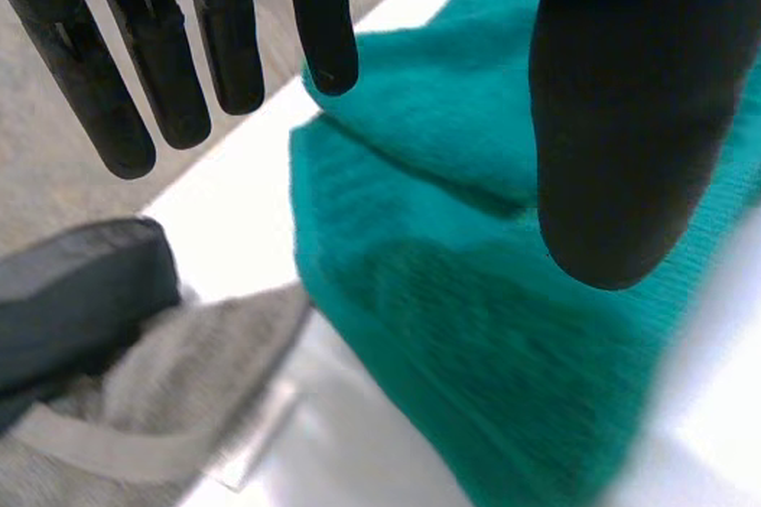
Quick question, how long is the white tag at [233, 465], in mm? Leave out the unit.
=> 46
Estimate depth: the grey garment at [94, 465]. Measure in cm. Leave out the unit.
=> 22.6
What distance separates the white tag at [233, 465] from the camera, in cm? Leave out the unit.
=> 20.9
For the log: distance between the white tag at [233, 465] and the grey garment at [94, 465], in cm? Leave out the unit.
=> 6.1
